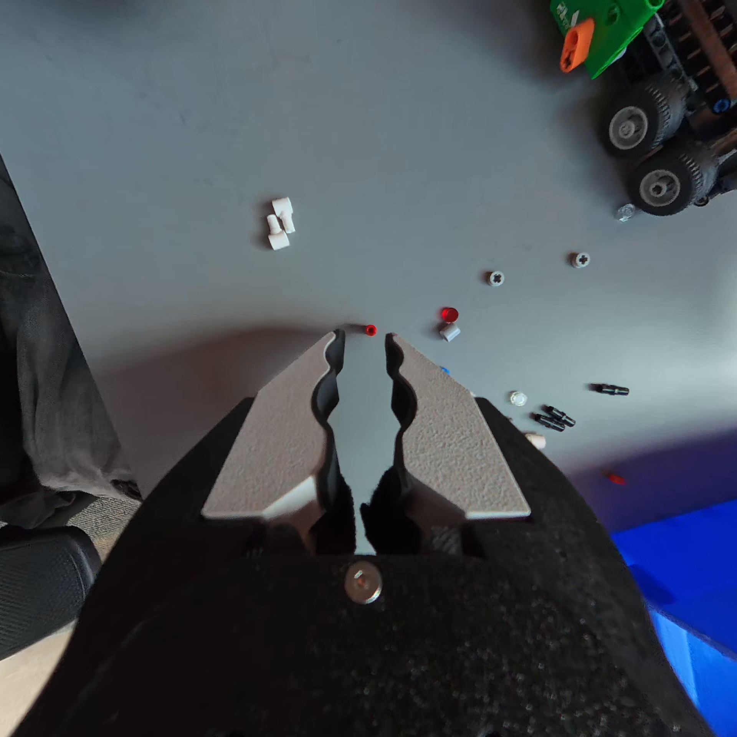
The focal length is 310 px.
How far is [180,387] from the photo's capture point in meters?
0.165

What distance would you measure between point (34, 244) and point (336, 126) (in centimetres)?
30.3

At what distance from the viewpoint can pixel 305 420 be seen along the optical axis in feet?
0.283

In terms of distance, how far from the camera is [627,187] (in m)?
0.163

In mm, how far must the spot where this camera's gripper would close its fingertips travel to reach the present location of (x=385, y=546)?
120

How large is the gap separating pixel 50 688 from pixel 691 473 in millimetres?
276

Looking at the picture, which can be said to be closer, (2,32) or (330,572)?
(330,572)

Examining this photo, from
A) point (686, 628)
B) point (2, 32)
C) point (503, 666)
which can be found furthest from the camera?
point (2, 32)

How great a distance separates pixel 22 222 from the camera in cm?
26.8

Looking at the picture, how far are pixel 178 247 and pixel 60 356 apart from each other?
223 millimetres

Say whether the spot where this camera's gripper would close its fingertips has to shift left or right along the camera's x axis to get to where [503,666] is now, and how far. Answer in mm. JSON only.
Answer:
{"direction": "right", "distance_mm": 19}

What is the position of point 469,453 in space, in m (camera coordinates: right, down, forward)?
(0.025, 0.021, 0.076)

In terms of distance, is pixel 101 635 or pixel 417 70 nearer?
pixel 101 635

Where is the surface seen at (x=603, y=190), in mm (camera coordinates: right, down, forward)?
(125, -94, 164)

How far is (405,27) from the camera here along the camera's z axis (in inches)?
5.95

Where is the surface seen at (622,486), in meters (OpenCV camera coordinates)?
(0.150, 0.070, 0.183)

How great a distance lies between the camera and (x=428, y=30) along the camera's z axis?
152 mm

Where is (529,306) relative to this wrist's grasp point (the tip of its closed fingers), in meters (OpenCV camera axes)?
(0.089, -0.019, 0.017)

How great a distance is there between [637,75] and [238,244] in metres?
0.206

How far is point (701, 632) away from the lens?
0.118m

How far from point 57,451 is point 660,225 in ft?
1.615

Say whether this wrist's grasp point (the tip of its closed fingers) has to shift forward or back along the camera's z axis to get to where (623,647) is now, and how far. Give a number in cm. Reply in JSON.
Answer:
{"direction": "back", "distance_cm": 10.7}

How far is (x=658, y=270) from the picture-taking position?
17.0cm

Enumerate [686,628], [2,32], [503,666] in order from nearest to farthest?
[503,666]
[686,628]
[2,32]

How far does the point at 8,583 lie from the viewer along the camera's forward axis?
21.7cm

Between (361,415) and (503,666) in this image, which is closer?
(503,666)

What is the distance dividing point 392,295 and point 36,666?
1.608 m
